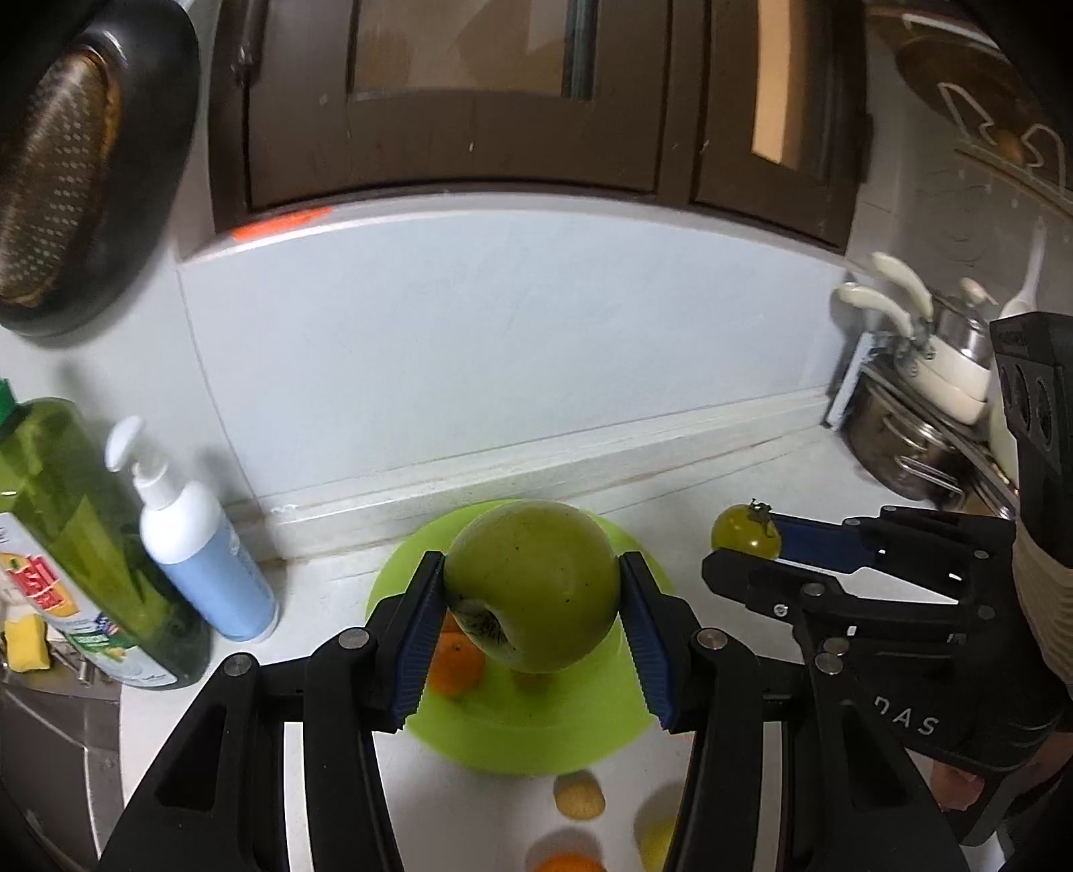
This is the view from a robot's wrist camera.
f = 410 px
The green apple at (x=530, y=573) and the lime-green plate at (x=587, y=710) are 190 millimetres apart.
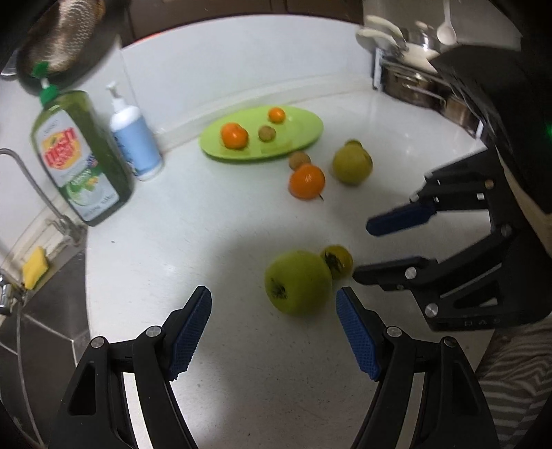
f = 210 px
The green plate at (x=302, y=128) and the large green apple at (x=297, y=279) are 302 millimetres apart.
